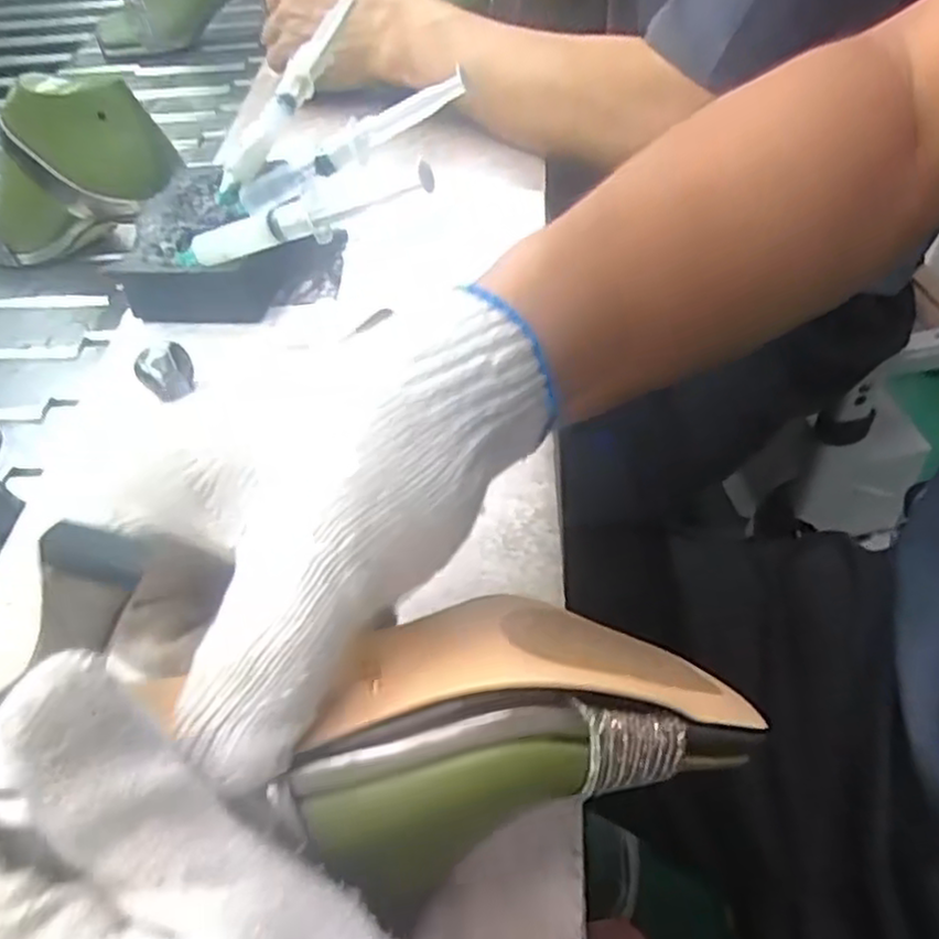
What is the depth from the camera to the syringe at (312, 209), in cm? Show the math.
Opposite edges: (193, 265), (428, 164)
Physical size across the line of sight ≈ 13.4 cm
Size in pixels = √((428 − 193)² + (265 − 164)²) = 256 px
Focal length ≈ 780 px
Depth = focal length × physical size ÷ size in pixels = 780 × 13.4 ÷ 256 = 40.8 cm
